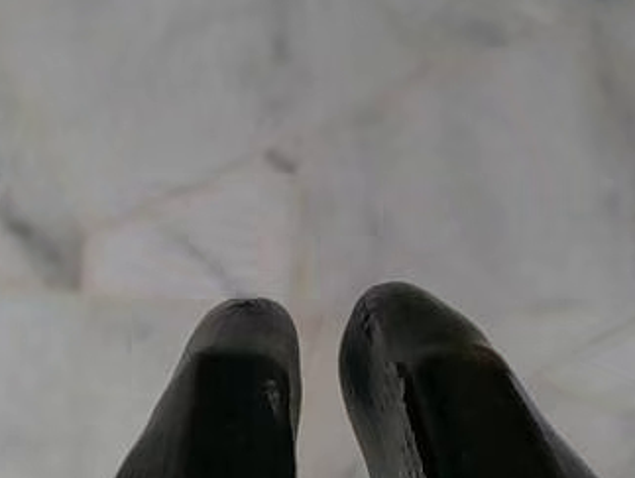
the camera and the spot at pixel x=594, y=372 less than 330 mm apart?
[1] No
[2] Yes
1
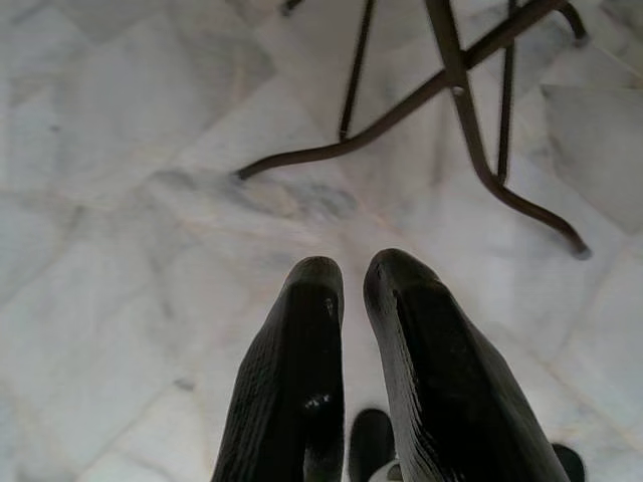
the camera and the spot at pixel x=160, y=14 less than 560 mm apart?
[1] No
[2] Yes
1
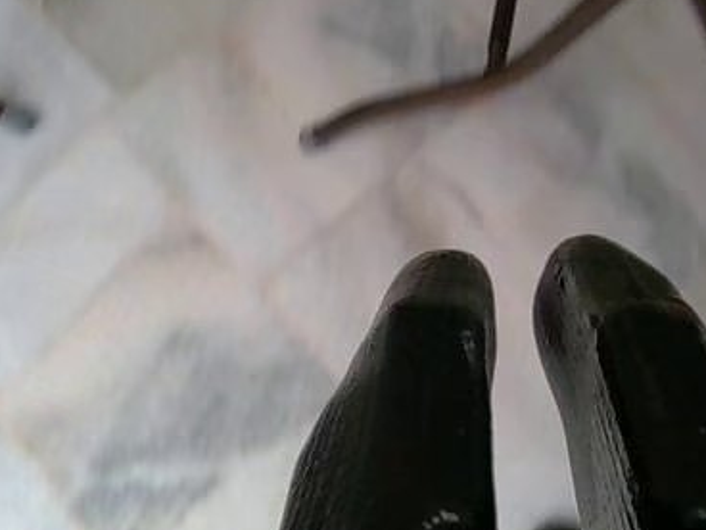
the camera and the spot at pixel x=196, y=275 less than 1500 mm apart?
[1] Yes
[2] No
1
